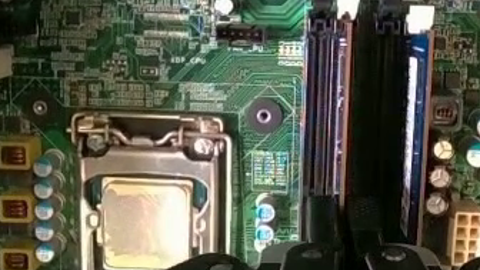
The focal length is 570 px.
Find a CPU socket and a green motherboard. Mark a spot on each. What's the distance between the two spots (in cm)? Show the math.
CPU socket: pixel (156, 170), depth ≈ 18.6 cm
Green motherboard: pixel (63, 127), depth ≈ 18.8 cm
Gap in the image plane ≈ 3.5 cm
Depth gap = 18.8 - 18.6 = 0.2 cm
Total distance = √(gap in the image plane² + depth gap²) = √(3.5² + 0.2²) = 3.5 cm
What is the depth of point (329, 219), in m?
0.146
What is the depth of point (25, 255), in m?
0.190
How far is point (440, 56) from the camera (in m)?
0.186
